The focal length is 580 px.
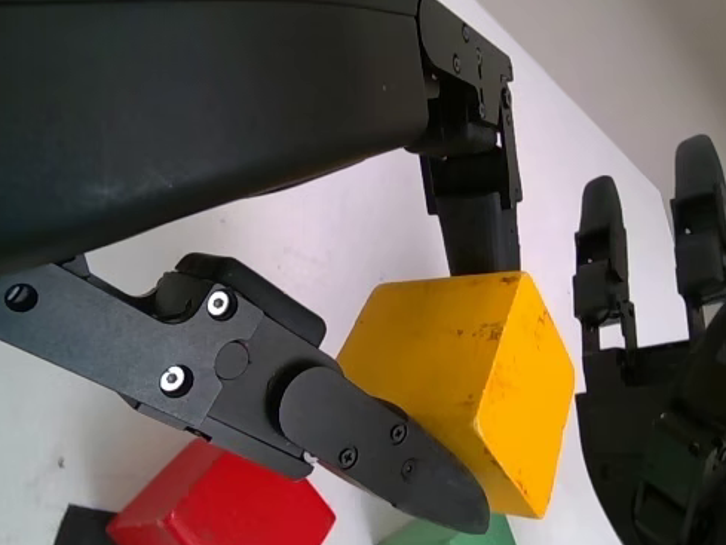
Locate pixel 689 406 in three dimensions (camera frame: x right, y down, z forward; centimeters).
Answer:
(12.2, 5.0, 21.3)

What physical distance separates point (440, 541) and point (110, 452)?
0.136 metres

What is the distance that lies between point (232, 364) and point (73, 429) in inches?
5.66

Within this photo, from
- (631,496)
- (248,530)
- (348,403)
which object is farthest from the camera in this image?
(631,496)

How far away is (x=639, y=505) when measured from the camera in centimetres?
24.1

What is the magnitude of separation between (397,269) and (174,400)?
280 mm

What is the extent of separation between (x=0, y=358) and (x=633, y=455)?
0.833 ft

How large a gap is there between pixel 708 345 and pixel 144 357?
205 millimetres

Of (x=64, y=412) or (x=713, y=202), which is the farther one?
(x=713, y=202)

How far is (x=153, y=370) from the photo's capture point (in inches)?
3.06

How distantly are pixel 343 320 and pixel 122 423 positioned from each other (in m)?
0.129

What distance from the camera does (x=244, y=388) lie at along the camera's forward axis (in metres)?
0.085

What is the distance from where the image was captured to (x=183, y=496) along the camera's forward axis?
6.78 inches

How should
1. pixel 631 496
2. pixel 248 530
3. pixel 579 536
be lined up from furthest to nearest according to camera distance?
1. pixel 579 536
2. pixel 631 496
3. pixel 248 530

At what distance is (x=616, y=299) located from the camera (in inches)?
11.78

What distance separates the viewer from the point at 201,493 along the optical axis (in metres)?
0.175

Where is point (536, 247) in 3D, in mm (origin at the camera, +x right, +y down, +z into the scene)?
(154, -22, 511)

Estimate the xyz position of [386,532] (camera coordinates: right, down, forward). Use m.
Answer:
(0.012, 0.125, 0.280)

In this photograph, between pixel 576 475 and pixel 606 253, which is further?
pixel 576 475

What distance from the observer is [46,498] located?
0.609ft

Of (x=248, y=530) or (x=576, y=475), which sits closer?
(x=248, y=530)

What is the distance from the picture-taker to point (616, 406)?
10.68 inches

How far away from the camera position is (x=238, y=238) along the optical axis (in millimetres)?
273
